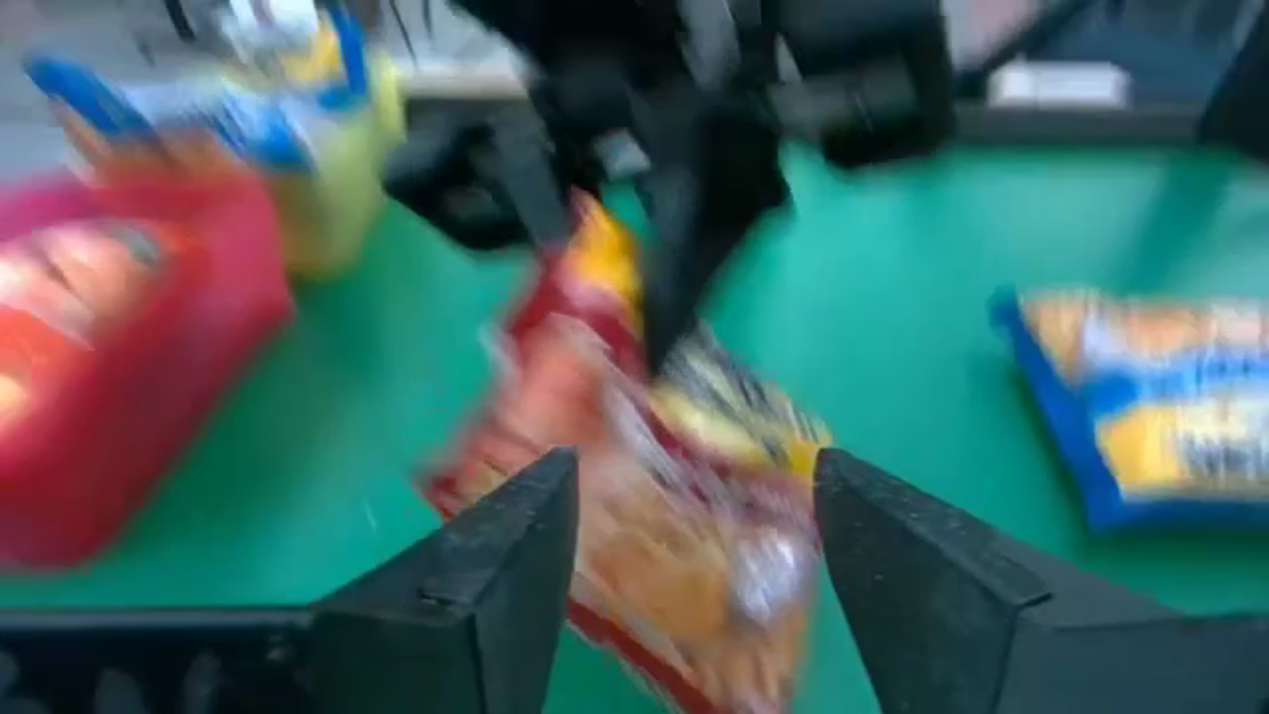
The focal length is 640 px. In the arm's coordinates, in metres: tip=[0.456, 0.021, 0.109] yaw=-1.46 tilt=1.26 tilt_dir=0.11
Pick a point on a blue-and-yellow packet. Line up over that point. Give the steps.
Blue-and-yellow packet: at (1147, 369)
Where the gripper would land: (691, 608)
Gap right in the image ≈ 0.178 m
Gap up in the image ≈ 0.111 m
Image right, in the arm's axes = (cos(yaw), sin(yaw)) = (cos(-1.46), sin(-1.46)) = (0.111, -0.994)
Image up, in the arm's axes = (-sin(yaw), cos(yaw)) = (0.994, 0.111)
Move = gap right × image right + gap up × image up = 0.178 × (0.111, -0.994) + 0.111 × (0.994, 0.111) = (0.130, -0.165) m
New position = tip + move = (0.456, 0.021) + (0.130, -0.165) = (0.586, -0.144) m
Length of the move = √(0.130² + (-0.165)²) = 0.210 m
Lined up before moving (within 0.02 m)? 0.210 ≥ 0.02, so no
